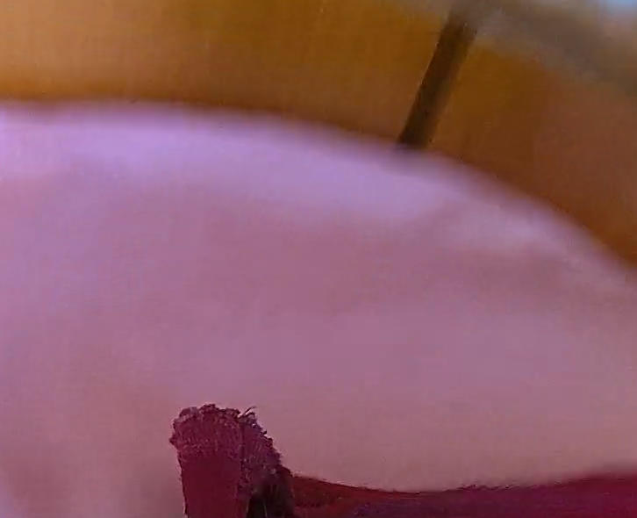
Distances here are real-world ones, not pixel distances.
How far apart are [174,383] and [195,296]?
0.044 metres

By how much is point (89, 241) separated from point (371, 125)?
20.7 cm

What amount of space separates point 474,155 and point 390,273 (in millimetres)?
161

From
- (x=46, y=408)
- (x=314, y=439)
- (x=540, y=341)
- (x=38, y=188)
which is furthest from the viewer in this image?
(x=540, y=341)

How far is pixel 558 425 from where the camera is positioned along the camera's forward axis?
8.53 inches

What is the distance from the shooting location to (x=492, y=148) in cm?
37.1

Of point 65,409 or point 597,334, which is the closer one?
point 65,409

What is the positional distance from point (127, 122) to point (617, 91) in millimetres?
335

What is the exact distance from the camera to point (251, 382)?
7.09 inches

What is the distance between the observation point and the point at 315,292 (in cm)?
22.9

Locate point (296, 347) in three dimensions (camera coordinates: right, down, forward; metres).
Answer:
(-0.008, 0.033, 0.200)

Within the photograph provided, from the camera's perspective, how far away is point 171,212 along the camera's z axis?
0.792 ft

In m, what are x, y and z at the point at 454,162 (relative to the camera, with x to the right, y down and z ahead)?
(0.096, -0.070, 0.374)

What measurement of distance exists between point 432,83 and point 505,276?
0.132m

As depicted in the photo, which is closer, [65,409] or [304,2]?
[65,409]

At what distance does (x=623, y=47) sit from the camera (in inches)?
12.96

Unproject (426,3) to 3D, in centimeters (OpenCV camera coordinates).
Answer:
(7.0, -16.0, 30.6)

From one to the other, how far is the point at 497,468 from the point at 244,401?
9.8 cm

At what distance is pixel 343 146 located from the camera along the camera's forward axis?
0.340m

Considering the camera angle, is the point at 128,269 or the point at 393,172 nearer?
the point at 128,269

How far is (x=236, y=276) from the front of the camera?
0.725 feet

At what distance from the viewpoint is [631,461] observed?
21.6cm

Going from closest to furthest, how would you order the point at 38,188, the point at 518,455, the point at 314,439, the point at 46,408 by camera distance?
the point at 46,408
the point at 314,439
the point at 518,455
the point at 38,188
